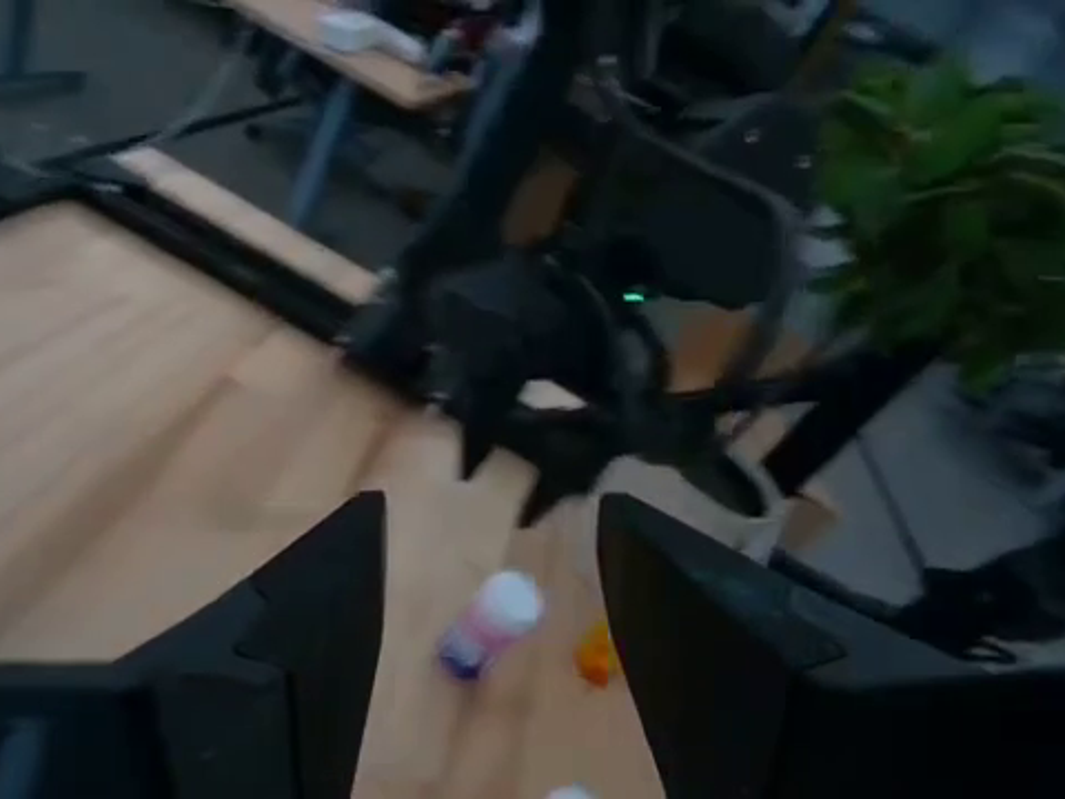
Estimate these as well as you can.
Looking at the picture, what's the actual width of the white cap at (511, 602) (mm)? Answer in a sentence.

That'd be about 38 millimetres.

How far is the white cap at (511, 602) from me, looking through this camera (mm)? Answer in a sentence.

It's about 447 millimetres away.

